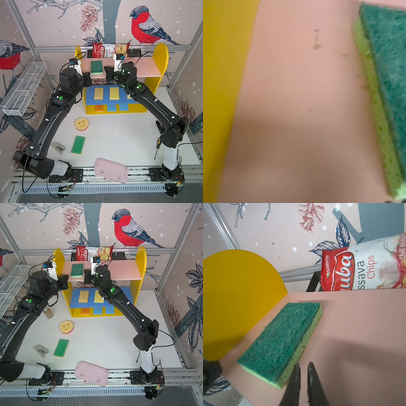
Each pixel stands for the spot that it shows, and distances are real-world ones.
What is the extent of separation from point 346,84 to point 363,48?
2.6cm

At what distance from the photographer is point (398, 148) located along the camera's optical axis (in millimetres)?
120

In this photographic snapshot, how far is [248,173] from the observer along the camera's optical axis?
0.422ft

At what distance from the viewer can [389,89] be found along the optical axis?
13.9cm

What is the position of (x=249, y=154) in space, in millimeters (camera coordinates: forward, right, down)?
(133, -20, 20)

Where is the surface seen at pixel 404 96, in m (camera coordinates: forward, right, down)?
(0.136, 0.050, -0.001)

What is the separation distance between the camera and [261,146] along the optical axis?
13.6 centimetres

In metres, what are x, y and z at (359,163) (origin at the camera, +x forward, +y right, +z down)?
(0.134, 0.026, 0.027)

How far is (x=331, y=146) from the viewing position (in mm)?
138

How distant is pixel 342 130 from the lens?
0.143 metres

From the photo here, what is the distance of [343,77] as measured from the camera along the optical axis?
0.541ft

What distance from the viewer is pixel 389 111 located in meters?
0.131

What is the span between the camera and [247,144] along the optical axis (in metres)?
0.136
